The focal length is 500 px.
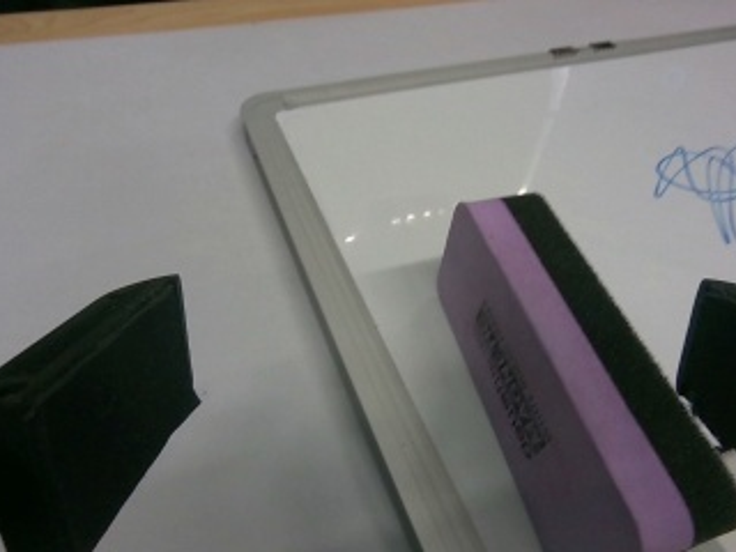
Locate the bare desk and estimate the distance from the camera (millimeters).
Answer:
(72, 196), 237 millimeters

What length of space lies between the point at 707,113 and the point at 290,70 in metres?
0.260

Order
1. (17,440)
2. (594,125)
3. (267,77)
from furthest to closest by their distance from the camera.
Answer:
(267,77)
(594,125)
(17,440)

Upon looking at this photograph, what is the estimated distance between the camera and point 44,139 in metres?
0.264

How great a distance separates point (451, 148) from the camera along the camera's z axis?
0.262m

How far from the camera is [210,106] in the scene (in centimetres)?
28.8

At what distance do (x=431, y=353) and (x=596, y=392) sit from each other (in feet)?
0.240

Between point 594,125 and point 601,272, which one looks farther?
point 594,125

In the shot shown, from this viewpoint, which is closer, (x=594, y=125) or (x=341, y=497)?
(x=341, y=497)

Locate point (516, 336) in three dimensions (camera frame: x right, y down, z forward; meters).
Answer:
(0.042, 0.017, 0.140)

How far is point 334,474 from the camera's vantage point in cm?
16.0

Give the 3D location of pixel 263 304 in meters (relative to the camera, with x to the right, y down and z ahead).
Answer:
(-0.042, 0.011, 0.201)

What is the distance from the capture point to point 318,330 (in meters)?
0.195

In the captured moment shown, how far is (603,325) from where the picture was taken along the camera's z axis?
5.07 inches

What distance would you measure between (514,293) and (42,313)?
0.575 feet

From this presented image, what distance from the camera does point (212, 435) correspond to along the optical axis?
167 millimetres

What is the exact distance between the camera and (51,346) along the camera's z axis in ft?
0.220

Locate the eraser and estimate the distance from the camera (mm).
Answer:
(578, 380), 120 mm

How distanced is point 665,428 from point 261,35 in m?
0.342

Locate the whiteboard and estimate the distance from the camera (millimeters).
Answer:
(279,127), 264 millimeters
